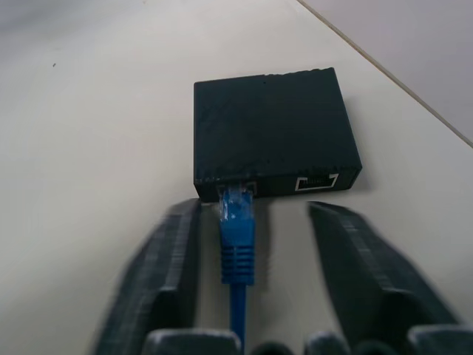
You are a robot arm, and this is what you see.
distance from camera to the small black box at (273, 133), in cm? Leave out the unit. 9.9
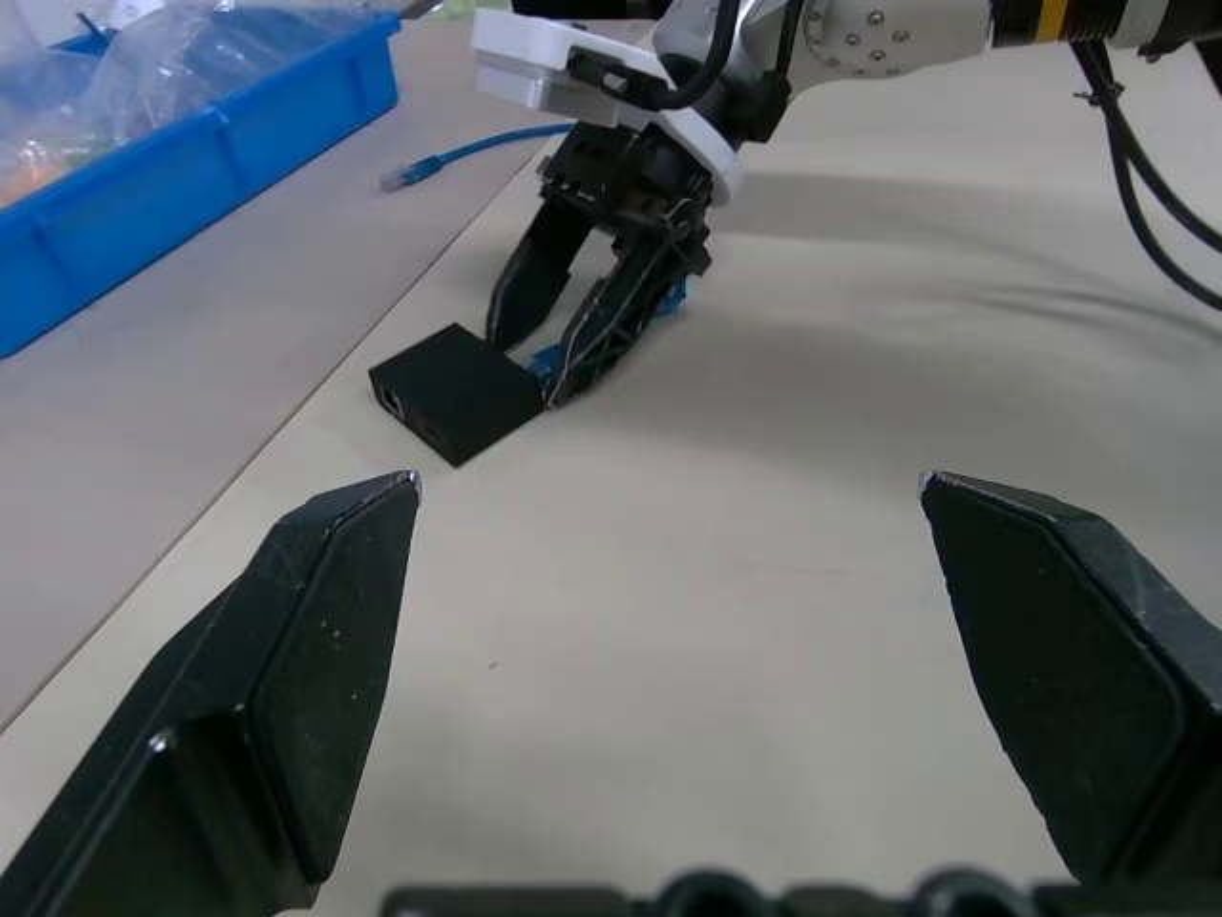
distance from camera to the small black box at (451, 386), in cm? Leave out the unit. 28.4
